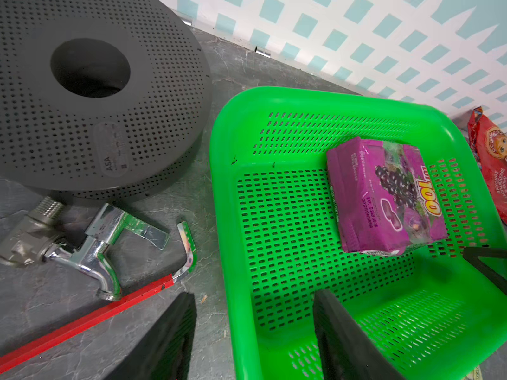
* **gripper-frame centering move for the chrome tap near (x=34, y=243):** Left by 6.9 inches, down by 1.1 inches.
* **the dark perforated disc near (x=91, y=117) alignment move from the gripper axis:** Left by 5.0 inches, up by 2.2 inches.
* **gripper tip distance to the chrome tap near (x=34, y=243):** 7.5 inches.
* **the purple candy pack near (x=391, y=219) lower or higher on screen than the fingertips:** Higher.
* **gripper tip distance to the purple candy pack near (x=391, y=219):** 9.3 inches.
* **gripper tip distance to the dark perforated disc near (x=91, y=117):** 7.0 inches.
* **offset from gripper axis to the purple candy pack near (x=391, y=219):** Right by 6.7 inches, down by 2.5 inches.
